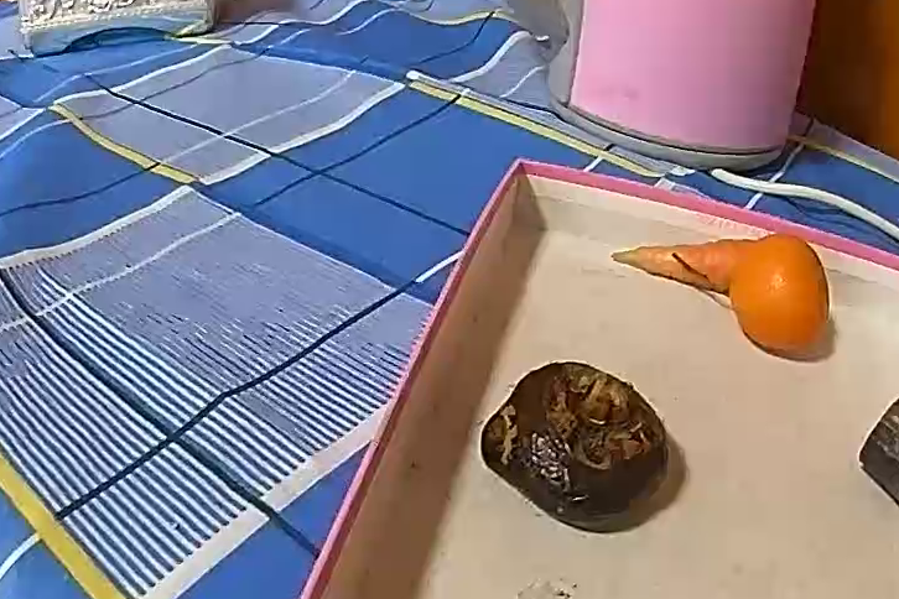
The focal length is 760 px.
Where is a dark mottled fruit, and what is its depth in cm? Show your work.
Location: (578, 443)
Opposite edges: (512, 389), (652, 501)
Apparent size = sqrt((652 - 512)^2 + (501 - 389)^2) = 179 px
True size ≈ 4.8 cm
Distance from the camera = focal length * true size / apparent size = 760 * 4.8 / 179 = 20.4 cm
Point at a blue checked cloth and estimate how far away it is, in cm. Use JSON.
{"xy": [52, 243], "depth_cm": 29.1}
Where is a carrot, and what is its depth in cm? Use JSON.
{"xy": [679, 262], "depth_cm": 28.7}
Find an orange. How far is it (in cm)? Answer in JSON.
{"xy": [780, 290], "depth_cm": 24.4}
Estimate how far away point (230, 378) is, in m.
0.23
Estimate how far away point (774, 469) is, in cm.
21.9
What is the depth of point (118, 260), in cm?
28.6
